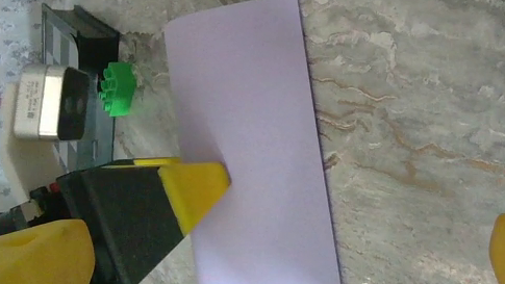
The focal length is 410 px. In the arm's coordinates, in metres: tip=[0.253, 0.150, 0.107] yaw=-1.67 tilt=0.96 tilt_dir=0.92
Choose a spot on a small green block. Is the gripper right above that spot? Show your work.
Small green block: pixel (118, 84)
Spot straight below the gripper: (481, 172)
Error right in the image ≈ -0.346 m
Error up in the image ≈ 0.038 m
Image right, in the arm's axes = (cos(yaw), sin(yaw)) = (cos(-1.67), sin(-1.67)) = (-0.099, -0.995)
Image up, in the arm's axes = (-sin(yaw), cos(yaw)) = (0.995, -0.099)
Move = error right * image right + error up * image up = -0.346 * (-0.099, -0.995) + 0.038 * (0.995, -0.099) = (0.072, 0.341) m
Goal = tip + move = (0.253, 0.150) + (0.072, 0.341) = (0.325, 0.491) m
Length of the move = sqrt(0.072^2 + 0.341^2) = 0.349 m
Lined up (within 0.02 m)? 0.349 >= 0.02, so no
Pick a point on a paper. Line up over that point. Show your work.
Paper: pixel (263, 243)
Spot straight below the gripper: (481, 172)
Error right in the image ≈ -0.131 m
Error up in the image ≈ -0.063 m
Image right, in the arm's axes = (cos(yaw), sin(yaw)) = (cos(-1.67), sin(-1.67)) = (-0.099, -0.995)
Image up, in the arm's axes = (-sin(yaw), cos(yaw)) = (0.995, -0.099)
Move = error right * image right + error up * image up = -0.131 * (-0.099, -0.995) + (-0.063) * (0.995, -0.099) = (-0.050, 0.137) m
Goal = tip + move = (0.253, 0.150) + (-0.050, 0.137) = (0.203, 0.287) m
Length of the move = sqrt((-0.050)^2 + 0.137^2) = 0.146 m
Lined up to begin with (within 0.02 m)? 0.146 >= 0.02, so no
